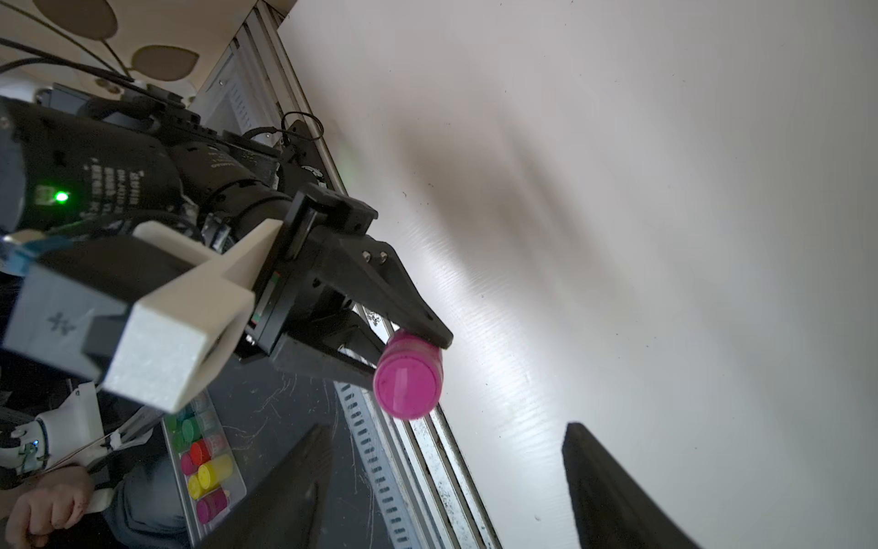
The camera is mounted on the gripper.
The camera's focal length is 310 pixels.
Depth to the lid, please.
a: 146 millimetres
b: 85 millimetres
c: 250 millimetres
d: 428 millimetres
a
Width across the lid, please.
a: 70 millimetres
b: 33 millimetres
b
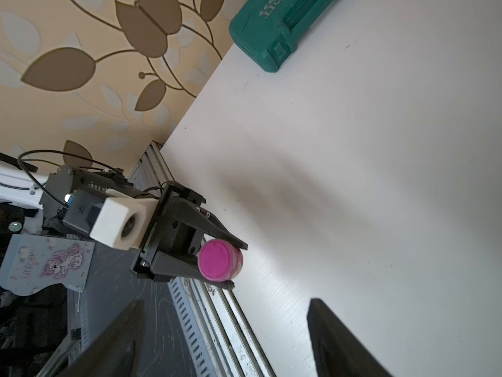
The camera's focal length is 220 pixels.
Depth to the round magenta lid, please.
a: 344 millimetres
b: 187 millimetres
b
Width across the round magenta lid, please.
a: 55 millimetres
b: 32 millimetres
b
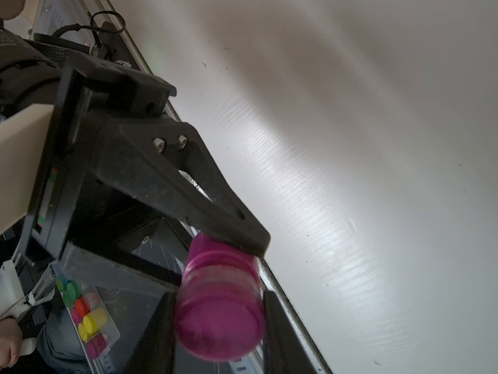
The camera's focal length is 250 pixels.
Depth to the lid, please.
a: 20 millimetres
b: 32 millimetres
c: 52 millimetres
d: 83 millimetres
d
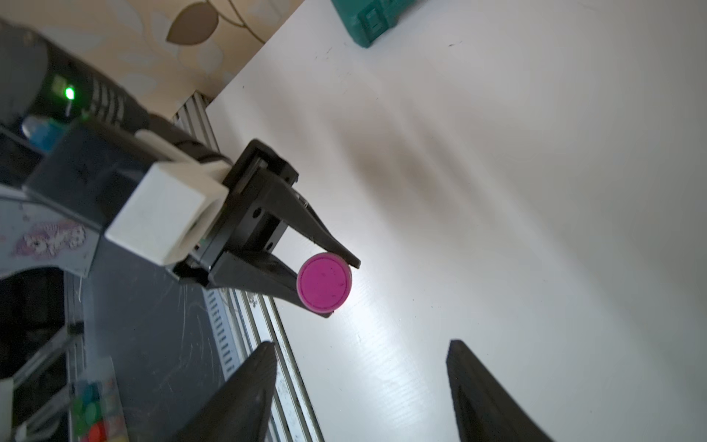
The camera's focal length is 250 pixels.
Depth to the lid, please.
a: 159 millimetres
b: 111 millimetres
a
